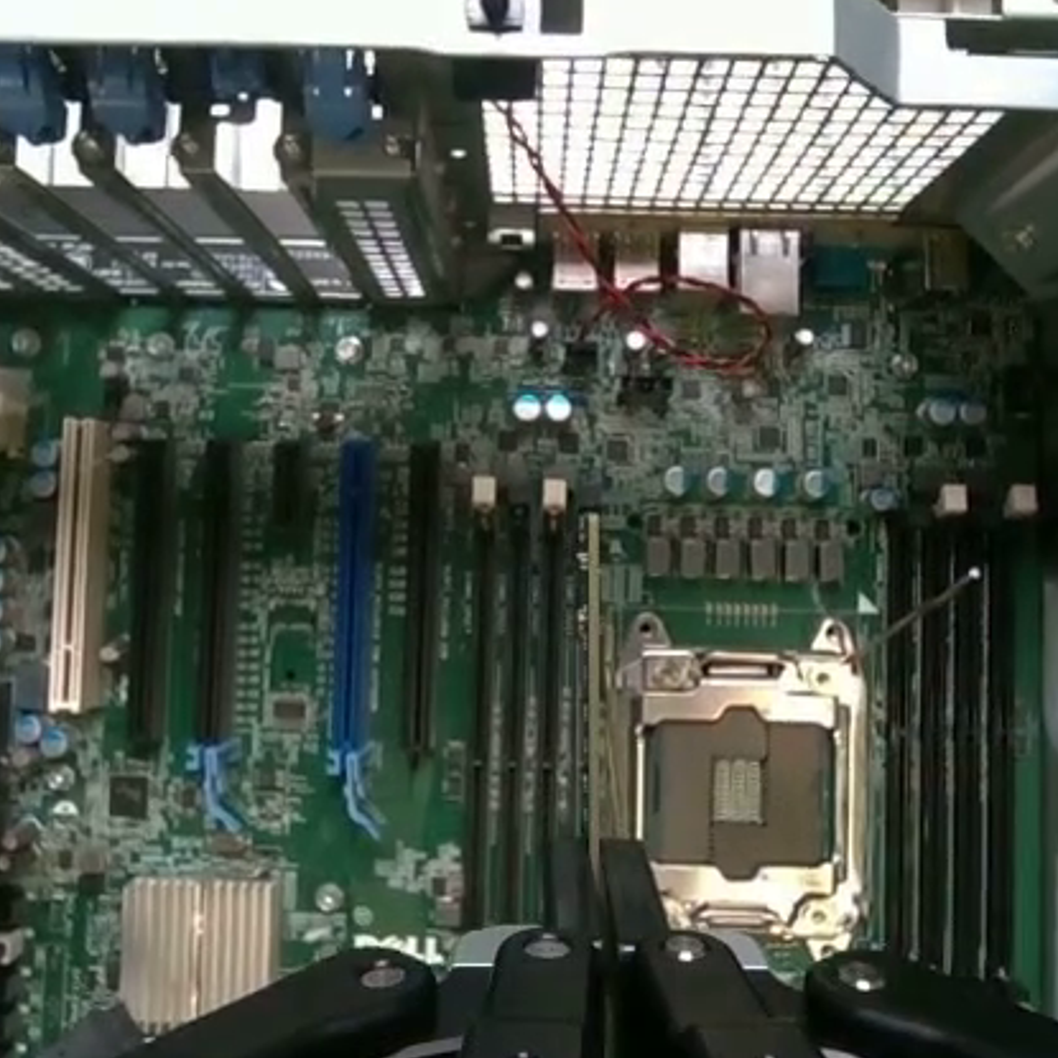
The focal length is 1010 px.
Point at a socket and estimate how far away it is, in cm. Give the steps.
Position in the image: (743, 776)
Opposite edges: (628, 787), (868, 787)
Size in pixels = 868 - 628 = 240 px
Real size ≈ 7.2 cm
Depth = focal length · real size / size in pixels = 1010 · 7.2 / 240 = 30.3 cm
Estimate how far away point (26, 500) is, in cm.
30.6
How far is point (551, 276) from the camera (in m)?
0.31
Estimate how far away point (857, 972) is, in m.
0.10
